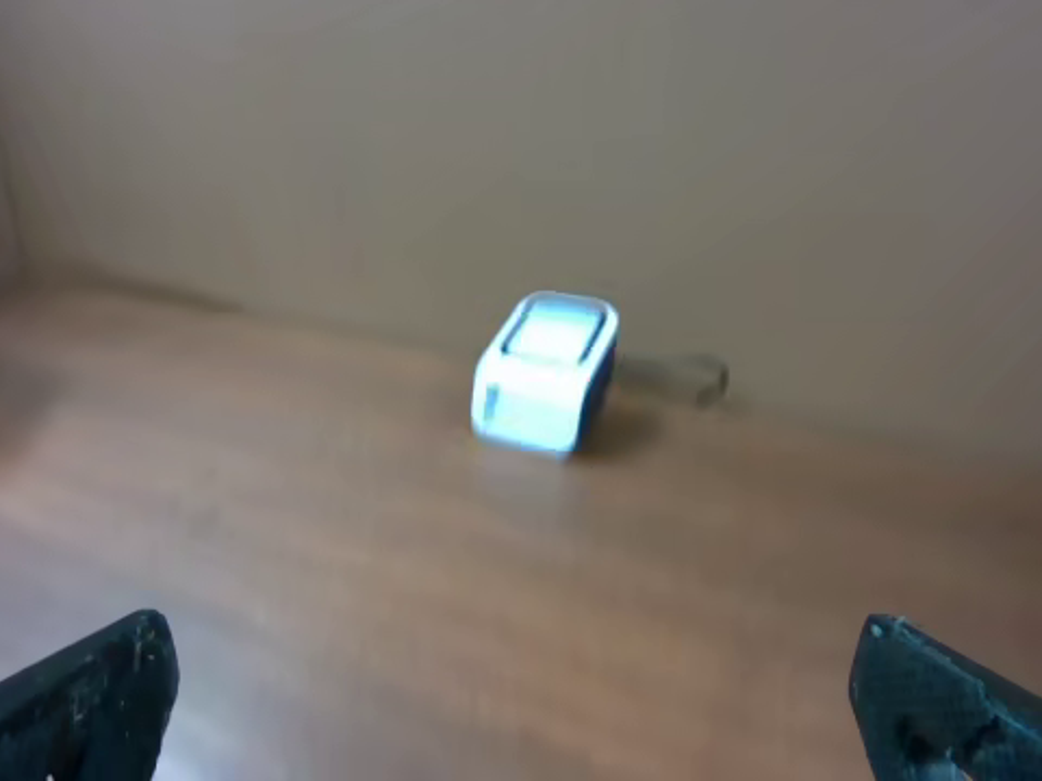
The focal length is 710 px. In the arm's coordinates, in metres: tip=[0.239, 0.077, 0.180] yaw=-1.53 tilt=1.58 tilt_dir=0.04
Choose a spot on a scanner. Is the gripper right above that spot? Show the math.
Scanner: at (543, 376)
Where the gripper would land: below the image
Offset right in the image ≈ 0.025 m
Offset up in the image ≈ 0.418 m
Image right, in the arm's axes = (cos(yaw), sin(yaw)) = (cos(-1.53), sin(-1.53)) = (0.041, -0.999)
Image up, in the arm's axes = (-sin(yaw), cos(yaw)) = (0.999, 0.041)
Move = offset right × image right + offset up × image up = 0.025 × (0.041, -0.999) + 0.418 × (0.999, 0.041) = (0.419, -0.008) m
Goal = tip + move = (0.239, 0.077) + (0.419, -0.008) = (0.658, 0.069) m
Distance to move = √(0.419² + (-0.008)²) = 0.419 m
Lined up (within 0.02 m)? 0.419 ≥ 0.02, so no
